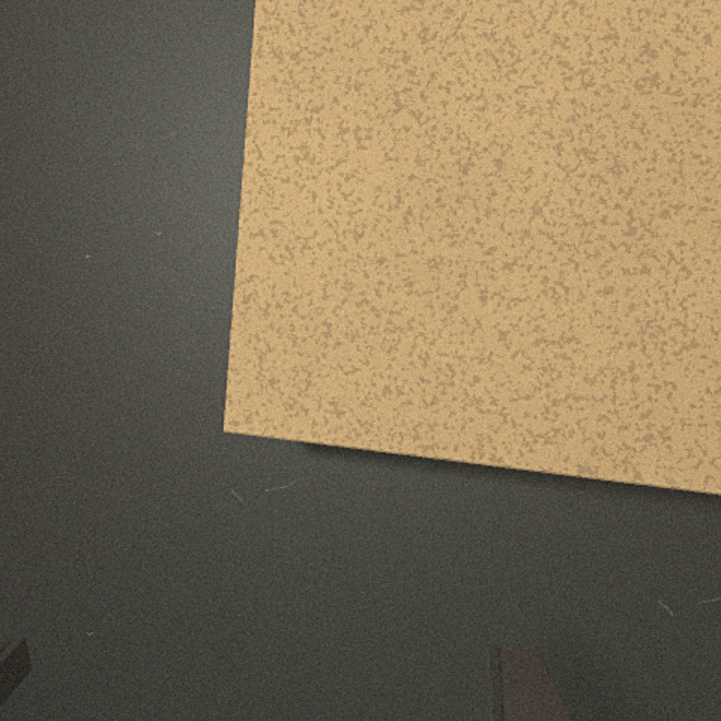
How far does the hand need to go straight ahead to be even with the box at x=591, y=241, in inches? Leave out the unit.
5.7
How far does the hand need to go straight ahead to be even with the point at x=678, y=36, in inches? Leave out the unit.
6.1
How far does the hand need to go straight ahead to be even with the point at x=442, y=200, in inches? Leave out the unit.
6.1
Across and up/down, how far is the box at x=591, y=241 from where the TCP is pointing, in inches? Leave out the unit. Use signs: + is left and up.
-2.7, 1.6
What's the left-right separation from the fingertips to the point at x=442, y=200, in inches? Leave out the unit. Positive means left.
-0.9
How do I reposition the tool tip sideways and up or down so it's aimed at the point at x=678, y=36, in inches? Leave out the unit. Use signs: + is left and up.
-3.7, 4.0
From the wrist camera's point of view, how high or low is the point at x=442, y=200 relative to the gripper's aim, in inches? Leave out the unit. Positive means up.
2.1
